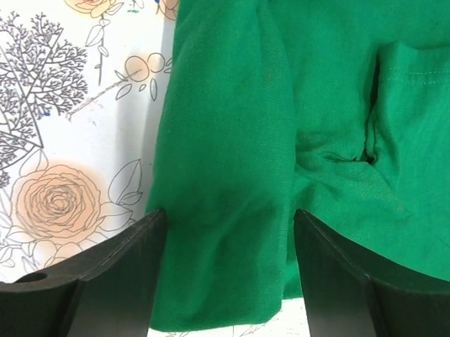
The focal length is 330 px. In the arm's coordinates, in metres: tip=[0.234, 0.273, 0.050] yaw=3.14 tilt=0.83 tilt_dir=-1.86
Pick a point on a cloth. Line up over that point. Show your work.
Cloth: at (334, 93)
Going straight down, the gripper lands at: (228, 216)
Error right in the picture ≈ 0.072 m
Error up in the picture ≈ 0.062 m
Picture right, in the arm's axes = (cos(yaw), sin(yaw)) = (cos(3.14), sin(3.14)) = (-1.000, 0.002)
Picture up, in the arm's axes = (-sin(yaw), cos(yaw)) = (-0.002, -1.000)
Move = error right * picture right + error up * picture up = 0.072 * (-1.000, 0.002) + 0.062 * (-0.002, -1.000) = (-0.072, -0.062) m
Goal = tip + move = (0.234, 0.273) + (-0.072, -0.062) = (0.162, 0.211) m
Distance to move = sqrt((-0.072)^2 + (-0.062)^2) = 0.095 m
Lined up before the move (within 0.02 m)? 0.095 >= 0.02, so no
